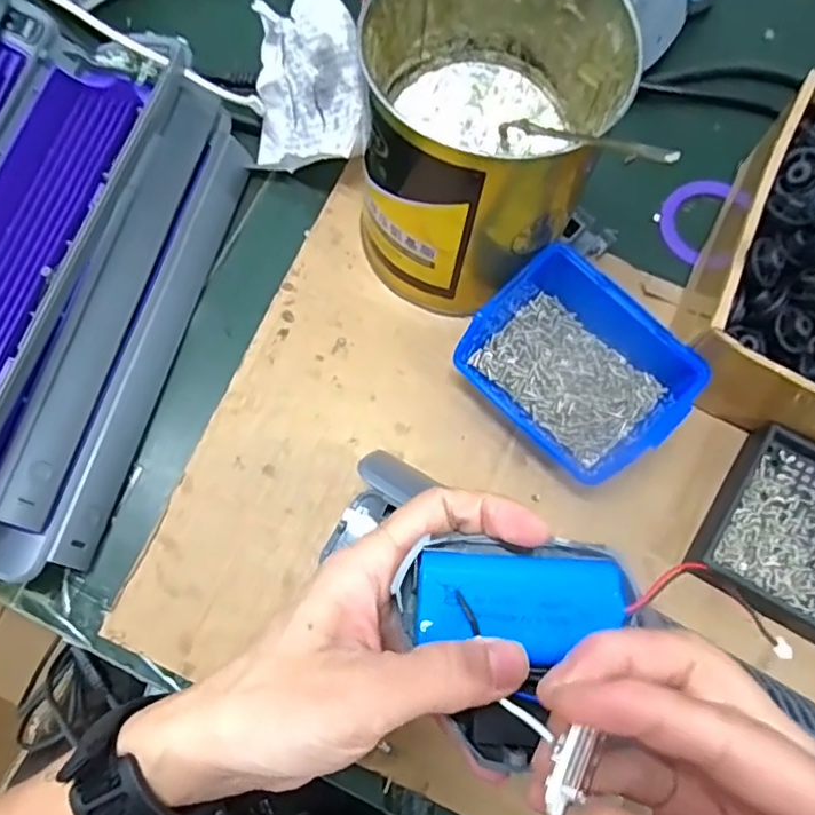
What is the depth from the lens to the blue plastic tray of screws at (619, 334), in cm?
35.2
